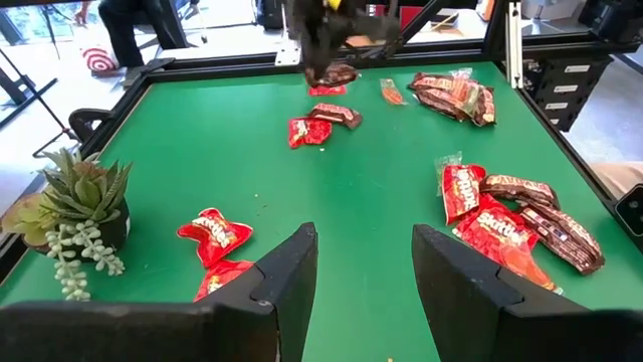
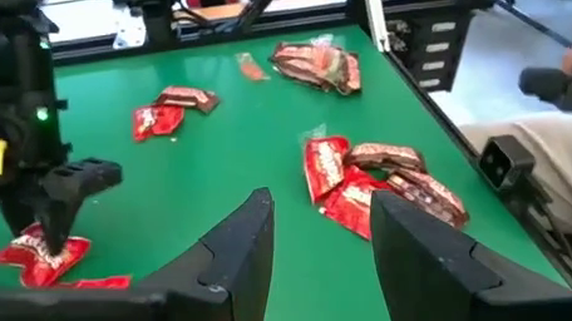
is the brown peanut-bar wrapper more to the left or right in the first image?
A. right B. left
A
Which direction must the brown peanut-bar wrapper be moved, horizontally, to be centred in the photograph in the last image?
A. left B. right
B
